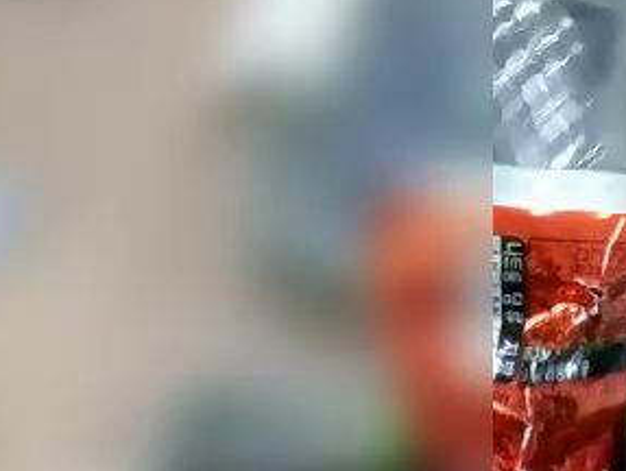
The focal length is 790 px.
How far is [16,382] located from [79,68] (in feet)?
0.675

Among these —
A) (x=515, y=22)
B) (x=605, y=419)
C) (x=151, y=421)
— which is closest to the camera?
(x=605, y=419)

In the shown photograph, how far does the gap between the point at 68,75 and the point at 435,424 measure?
0.450 m

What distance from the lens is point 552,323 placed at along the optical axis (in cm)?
11.6

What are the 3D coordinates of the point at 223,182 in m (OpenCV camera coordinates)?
(-0.055, -0.032, 0.480)

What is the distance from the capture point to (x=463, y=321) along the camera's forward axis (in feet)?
0.390

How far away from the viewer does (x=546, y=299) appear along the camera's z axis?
4.60 inches

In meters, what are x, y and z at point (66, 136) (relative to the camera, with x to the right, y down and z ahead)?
(-0.161, -0.062, 0.494)

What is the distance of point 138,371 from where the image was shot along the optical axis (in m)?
0.446

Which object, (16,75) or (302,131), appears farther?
(16,75)

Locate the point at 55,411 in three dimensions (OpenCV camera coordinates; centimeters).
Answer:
(-15.2, 10.1, 44.0)

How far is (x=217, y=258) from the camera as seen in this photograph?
466 millimetres

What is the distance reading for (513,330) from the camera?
117mm

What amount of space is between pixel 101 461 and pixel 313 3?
277mm

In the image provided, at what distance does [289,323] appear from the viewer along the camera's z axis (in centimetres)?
45.1

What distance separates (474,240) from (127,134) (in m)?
0.403

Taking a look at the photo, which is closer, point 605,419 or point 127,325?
point 605,419

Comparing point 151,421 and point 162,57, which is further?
point 162,57

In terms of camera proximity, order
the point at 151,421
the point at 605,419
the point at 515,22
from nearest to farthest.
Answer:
1. the point at 605,419
2. the point at 151,421
3. the point at 515,22

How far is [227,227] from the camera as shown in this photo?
47.1cm

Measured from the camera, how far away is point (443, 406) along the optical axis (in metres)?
0.118

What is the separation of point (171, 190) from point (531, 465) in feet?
1.278

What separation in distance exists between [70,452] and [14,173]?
0.583 feet
